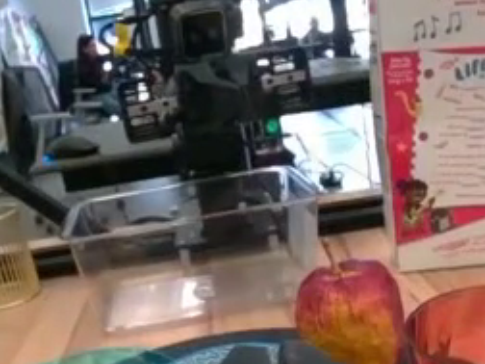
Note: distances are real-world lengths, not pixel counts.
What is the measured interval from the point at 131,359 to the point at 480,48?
1.289 ft

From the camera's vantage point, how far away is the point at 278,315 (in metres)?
0.568

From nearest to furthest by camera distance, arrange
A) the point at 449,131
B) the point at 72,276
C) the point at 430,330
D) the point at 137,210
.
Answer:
the point at 430,330
the point at 449,131
the point at 137,210
the point at 72,276

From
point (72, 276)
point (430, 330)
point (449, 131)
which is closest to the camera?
point (430, 330)

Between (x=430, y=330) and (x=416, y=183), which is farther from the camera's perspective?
(x=416, y=183)

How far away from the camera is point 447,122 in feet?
1.885

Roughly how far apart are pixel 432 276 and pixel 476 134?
5.52 inches

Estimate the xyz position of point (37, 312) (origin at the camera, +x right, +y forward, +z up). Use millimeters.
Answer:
(-223, 657, -142)

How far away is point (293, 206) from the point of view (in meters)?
0.558

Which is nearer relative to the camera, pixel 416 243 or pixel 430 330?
pixel 430 330

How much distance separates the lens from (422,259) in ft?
2.010

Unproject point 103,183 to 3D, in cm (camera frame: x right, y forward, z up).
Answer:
(-27.6, 122.6, -0.6)

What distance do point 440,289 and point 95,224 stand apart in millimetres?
356

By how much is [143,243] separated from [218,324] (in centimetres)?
10.2

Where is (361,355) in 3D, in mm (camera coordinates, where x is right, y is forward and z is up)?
(77, 401, -114)

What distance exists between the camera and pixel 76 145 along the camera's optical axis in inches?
49.05

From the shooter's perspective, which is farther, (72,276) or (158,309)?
(72,276)

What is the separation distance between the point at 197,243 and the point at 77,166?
0.712 metres

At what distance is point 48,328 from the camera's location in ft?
2.001

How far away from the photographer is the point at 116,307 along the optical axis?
1.883ft

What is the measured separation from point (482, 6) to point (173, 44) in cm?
26.6

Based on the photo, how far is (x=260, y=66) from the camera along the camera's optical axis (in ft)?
1.970

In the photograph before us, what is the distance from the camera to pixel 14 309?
2.230 feet
